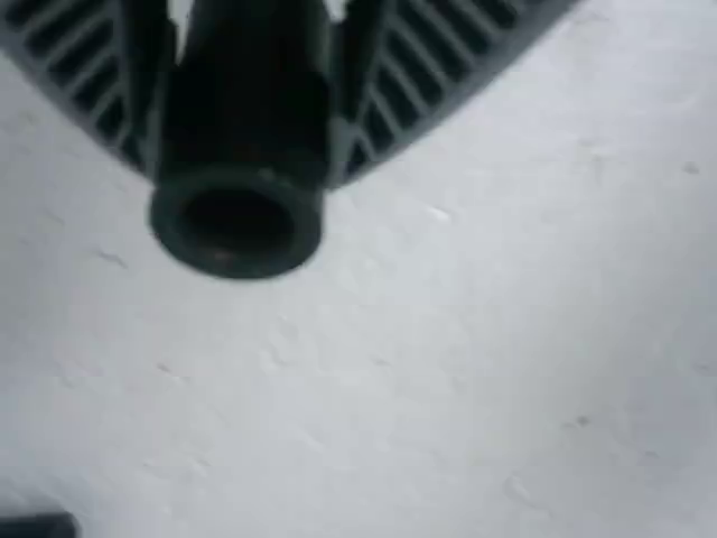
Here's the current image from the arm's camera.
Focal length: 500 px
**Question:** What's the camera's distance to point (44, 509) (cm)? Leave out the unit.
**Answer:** 23.2

